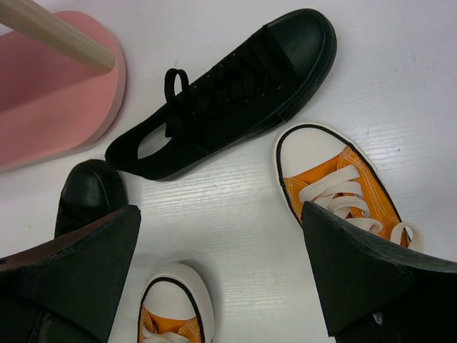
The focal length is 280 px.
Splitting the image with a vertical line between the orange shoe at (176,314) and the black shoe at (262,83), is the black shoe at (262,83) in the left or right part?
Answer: right
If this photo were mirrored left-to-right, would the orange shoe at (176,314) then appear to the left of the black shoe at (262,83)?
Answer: no
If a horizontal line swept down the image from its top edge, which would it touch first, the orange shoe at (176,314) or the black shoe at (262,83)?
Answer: the black shoe
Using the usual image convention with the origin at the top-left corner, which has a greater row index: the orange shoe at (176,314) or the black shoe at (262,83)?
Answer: the orange shoe
